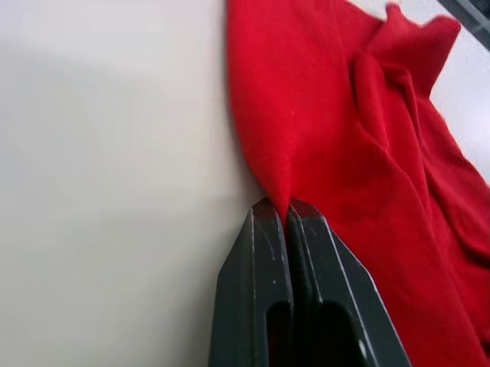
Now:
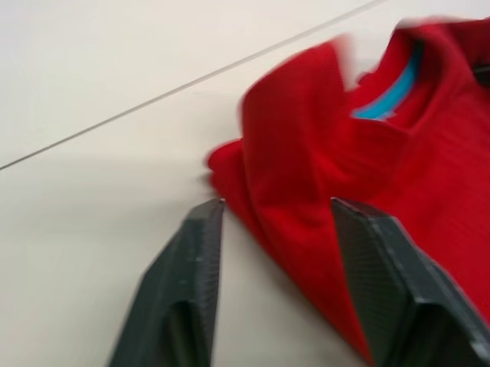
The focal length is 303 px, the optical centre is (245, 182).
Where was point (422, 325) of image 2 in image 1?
on the gripper
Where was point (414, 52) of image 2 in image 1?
out of view
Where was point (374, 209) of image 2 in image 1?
on the gripper
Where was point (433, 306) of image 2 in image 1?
on the gripper
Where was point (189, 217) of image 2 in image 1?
on the gripper
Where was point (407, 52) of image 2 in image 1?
out of view
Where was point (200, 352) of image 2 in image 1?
on the gripper
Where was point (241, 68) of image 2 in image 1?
out of view
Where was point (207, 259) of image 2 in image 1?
on the gripper
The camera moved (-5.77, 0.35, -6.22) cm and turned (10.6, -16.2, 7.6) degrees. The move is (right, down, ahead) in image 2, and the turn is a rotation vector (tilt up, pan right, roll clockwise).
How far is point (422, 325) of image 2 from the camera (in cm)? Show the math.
Match in image 1: it moves with the camera, so can't triangulate
Depth ≈ 5.8 cm
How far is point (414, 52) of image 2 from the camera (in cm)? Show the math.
Match in image 1: out of view, so can't triangulate
Depth ≈ 18.5 cm
